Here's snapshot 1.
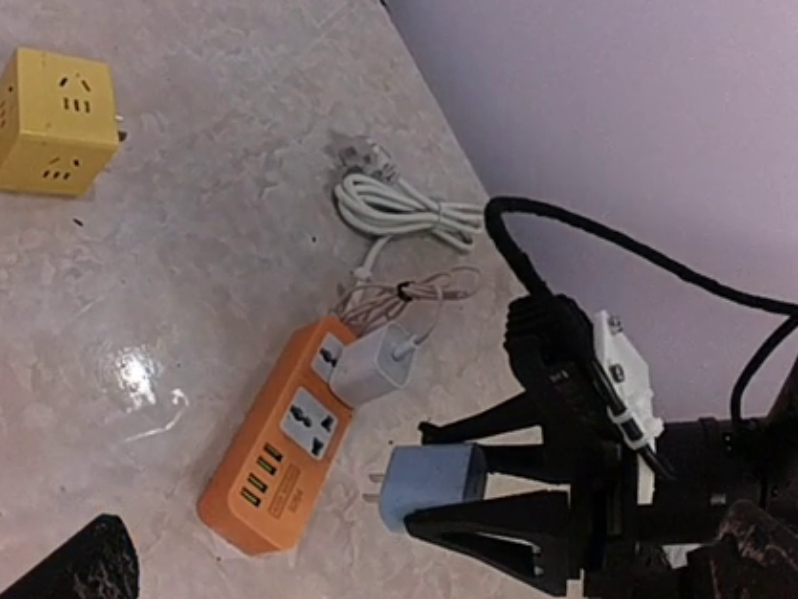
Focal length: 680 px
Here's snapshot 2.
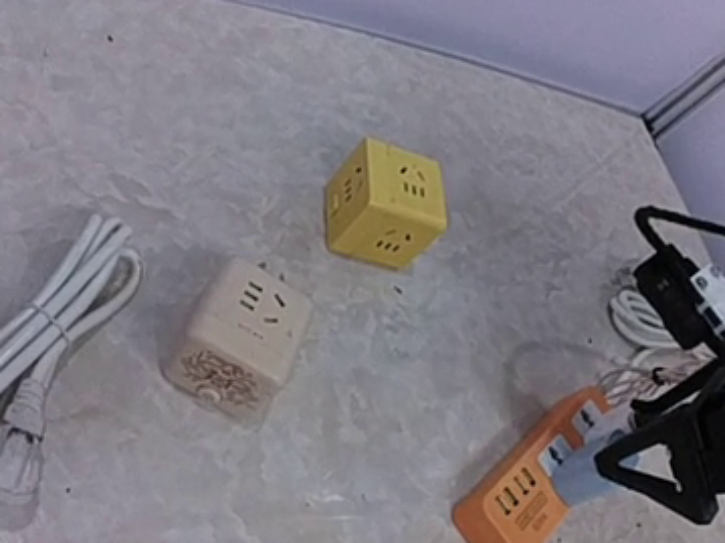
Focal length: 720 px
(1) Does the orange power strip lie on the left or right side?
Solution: Right
